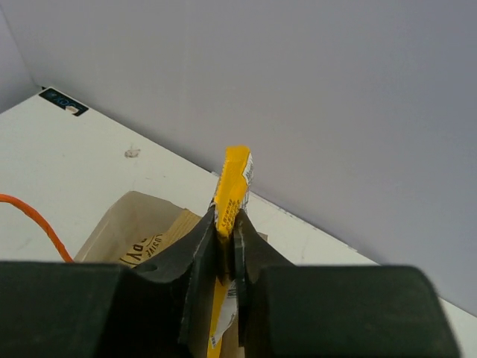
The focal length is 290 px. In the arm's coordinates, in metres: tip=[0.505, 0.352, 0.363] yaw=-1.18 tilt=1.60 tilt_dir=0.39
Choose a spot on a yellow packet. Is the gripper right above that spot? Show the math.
Yellow packet: pixel (232, 183)
Where the gripper would land: (226, 215)
Offset right in the image: about -0.001 m
Offset up in the image: about -0.002 m
Image right, in the arm's axes = (cos(yaw), sin(yaw)) = (cos(-1.18), sin(-1.18)) = (0.381, -0.925)
Image up, in the arm's axes = (-sin(yaw), cos(yaw)) = (0.925, 0.381)
Move = offset right * image right + offset up * image up = -0.001 * (0.381, -0.925) + (-0.002) * (0.925, 0.381) = (-0.002, 0.000) m
Target = tip + move = (0.505, 0.352) + (-0.002, 0.000) = (0.503, 0.352) m
Length of the move = sqrt((-0.002)^2 + 0.000^2) = 0.002 m
Lined up (within 0.02 m)? 0.002 < 0.02, so yes
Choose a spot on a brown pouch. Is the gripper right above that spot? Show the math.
Brown pouch: pixel (153, 239)
Where the gripper would land: (226, 215)
Offset right in the image: about -0.045 m
Offset up in the image: about 0.026 m, ignoring height (the point only appears below the landing spot because of the viewpoint)
Image right, in the arm's axes = (cos(yaw), sin(yaw)) = (cos(-1.18), sin(-1.18)) = (0.381, -0.925)
Image up, in the arm's axes = (-sin(yaw), cos(yaw)) = (0.925, 0.381)
Move = offset right * image right + offset up * image up = -0.045 * (0.381, -0.925) + 0.026 * (0.925, 0.381) = (0.007, 0.052) m
Target = tip + move = (0.505, 0.352) + (0.007, 0.052) = (0.512, 0.404) m
Length of the move = sqrt(0.007^2 + 0.052^2) = 0.052 m
Lined up (within 0.02 m)? 0.052 >= 0.02, so no
